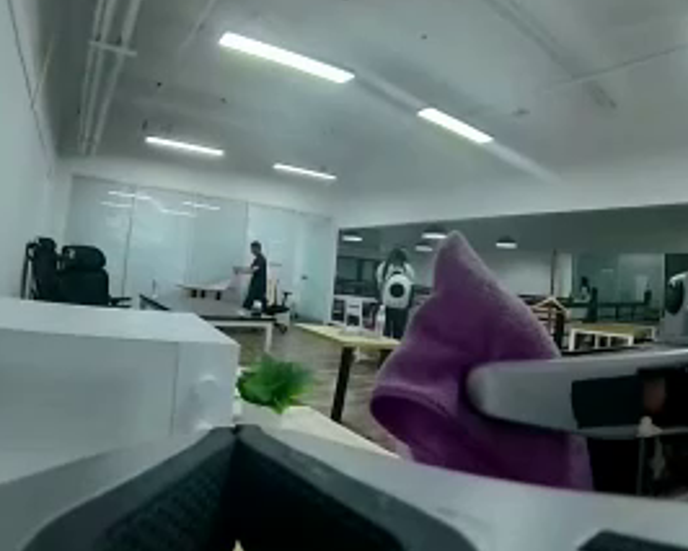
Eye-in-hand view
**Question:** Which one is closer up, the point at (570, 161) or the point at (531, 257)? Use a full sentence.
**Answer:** In this photo, of the point at (570, 161) and the point at (531, 257), the one closer to the camera is the point at (570, 161).

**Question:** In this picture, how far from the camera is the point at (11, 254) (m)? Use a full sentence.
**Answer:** The range from the camera to the point at (11, 254) is 2.17 m.

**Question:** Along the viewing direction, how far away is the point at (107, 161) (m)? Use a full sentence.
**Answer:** The estimated depth of the point at (107, 161) from the camera is 4.62 m.

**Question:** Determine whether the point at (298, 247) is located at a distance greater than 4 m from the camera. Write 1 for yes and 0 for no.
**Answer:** 1

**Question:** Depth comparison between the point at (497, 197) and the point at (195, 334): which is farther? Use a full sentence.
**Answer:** Of the point at (497, 197) and the point at (195, 334), the camera is farther from the point at (497, 197).

